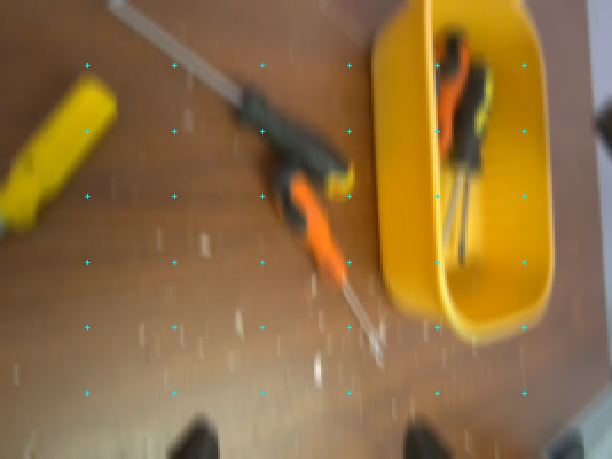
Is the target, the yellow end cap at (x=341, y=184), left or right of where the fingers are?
right
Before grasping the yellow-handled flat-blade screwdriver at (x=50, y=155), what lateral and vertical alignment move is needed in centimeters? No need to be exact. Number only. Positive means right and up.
(-11, +5)
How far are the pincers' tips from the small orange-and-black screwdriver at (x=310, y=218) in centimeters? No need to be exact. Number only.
13
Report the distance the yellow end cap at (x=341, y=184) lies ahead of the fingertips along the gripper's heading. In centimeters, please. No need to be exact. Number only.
16
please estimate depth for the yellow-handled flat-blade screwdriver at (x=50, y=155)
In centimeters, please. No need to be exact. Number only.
15
